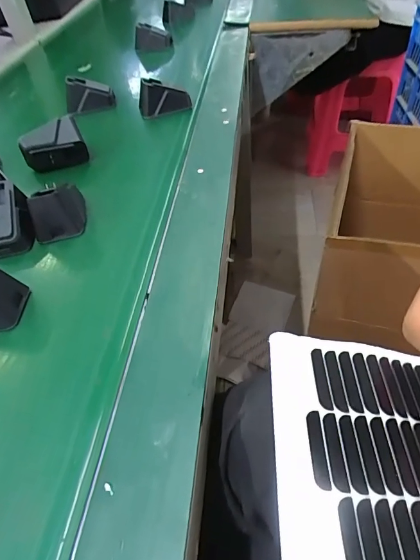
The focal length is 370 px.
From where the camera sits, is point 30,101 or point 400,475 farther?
point 30,101

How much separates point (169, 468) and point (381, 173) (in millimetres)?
739

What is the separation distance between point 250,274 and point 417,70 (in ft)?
2.20

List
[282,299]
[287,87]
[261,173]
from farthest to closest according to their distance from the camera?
[261,173]
[282,299]
[287,87]

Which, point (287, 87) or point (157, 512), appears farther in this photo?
point (287, 87)

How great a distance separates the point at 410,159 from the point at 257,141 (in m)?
1.06

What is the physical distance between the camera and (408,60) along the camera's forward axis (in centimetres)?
89.2

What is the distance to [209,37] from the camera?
96.9cm

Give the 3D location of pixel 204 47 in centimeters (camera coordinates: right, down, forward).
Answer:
(-1.4, -60.5, 96.7)

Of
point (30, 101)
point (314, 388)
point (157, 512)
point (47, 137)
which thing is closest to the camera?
point (157, 512)

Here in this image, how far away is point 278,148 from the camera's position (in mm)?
1757

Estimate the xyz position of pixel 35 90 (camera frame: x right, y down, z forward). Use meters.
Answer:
(-0.418, -0.452, 0.890)

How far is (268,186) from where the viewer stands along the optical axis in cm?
162.2

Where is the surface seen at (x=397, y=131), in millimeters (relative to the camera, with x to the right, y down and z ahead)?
(359, -284, 712)

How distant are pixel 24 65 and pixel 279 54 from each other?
576mm

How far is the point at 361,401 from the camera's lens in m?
0.21

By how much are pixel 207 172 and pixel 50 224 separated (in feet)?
0.53

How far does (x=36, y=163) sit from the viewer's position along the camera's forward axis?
1.374 ft

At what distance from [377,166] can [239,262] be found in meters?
0.54

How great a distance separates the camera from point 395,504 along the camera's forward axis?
17.8 cm

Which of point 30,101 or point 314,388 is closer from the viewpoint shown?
point 314,388

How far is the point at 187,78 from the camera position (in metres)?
0.97

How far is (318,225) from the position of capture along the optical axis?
145.7 cm
